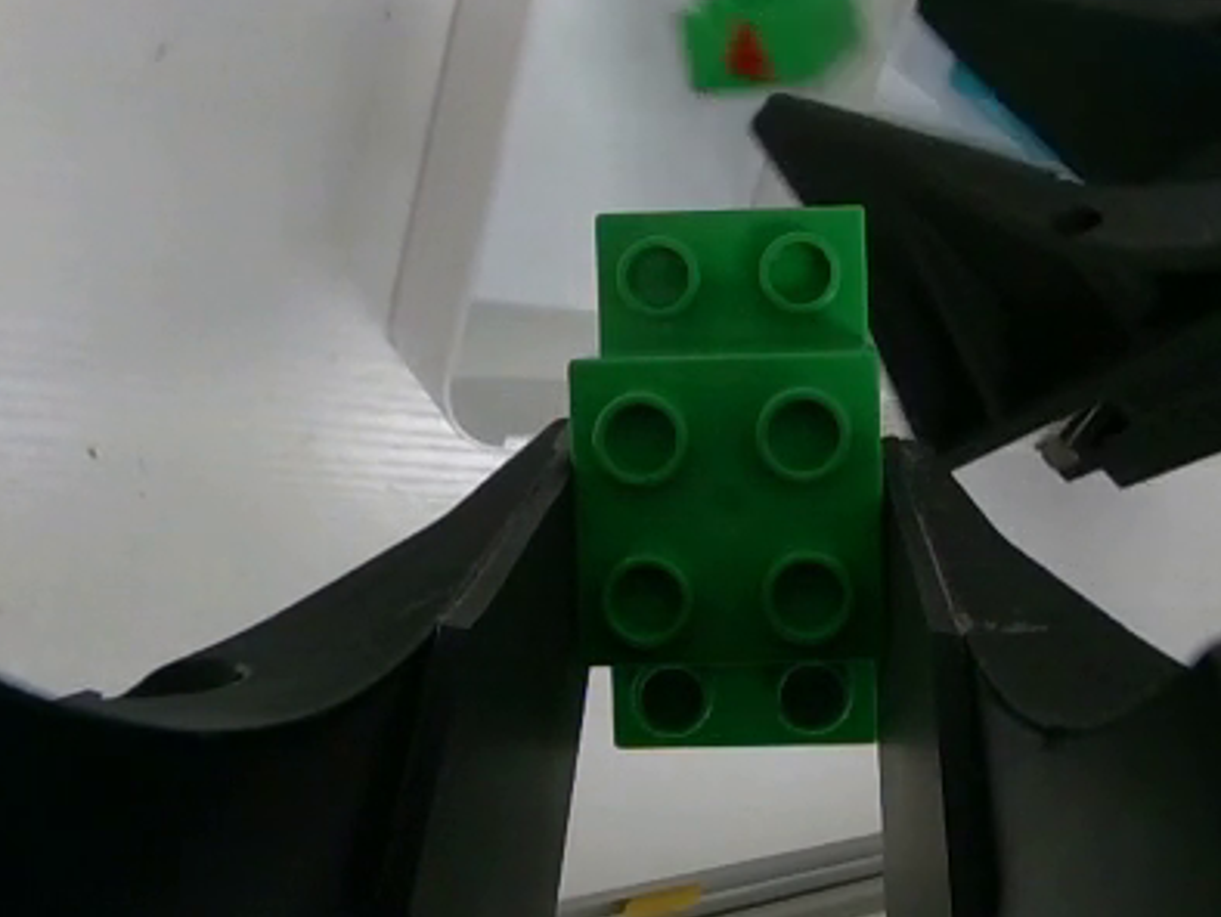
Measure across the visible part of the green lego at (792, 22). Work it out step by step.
Physical span ≈ 4.9 cm
Edge pixels: (683, 31), (860, 18)
Span in pixels = √((860 - 683)² + (31 - 18)²) = 177 px
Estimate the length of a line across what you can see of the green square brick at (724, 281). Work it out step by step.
Physical span ≈ 3.1 cm
Edge pixels: (600, 286), (866, 277)
Span in pixels = √((866 - 600)² + (286 - 277)²) = 266 px
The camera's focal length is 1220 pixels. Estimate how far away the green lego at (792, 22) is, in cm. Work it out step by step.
Depth = focal length × physical span / span in pixels = 1220 × 4.9 / 177 = 33.8 cm
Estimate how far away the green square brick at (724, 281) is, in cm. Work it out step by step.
Depth = focal length × physical span / span in pixels = 1220 × 3.1 / 266 = 14.2 cm
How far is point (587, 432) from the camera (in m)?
0.127
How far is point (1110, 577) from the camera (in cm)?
56.1
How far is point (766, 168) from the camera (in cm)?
36.1
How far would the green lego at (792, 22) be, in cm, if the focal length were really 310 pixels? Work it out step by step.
Depth = focal length × physical span / span in pixels = 310 × 4.9 / 177 = 8.6 cm
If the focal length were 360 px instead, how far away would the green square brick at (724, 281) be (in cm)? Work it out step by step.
Depth = focal length × physical span / span in pixels = 360 × 3.1 / 266 = 4.2 cm
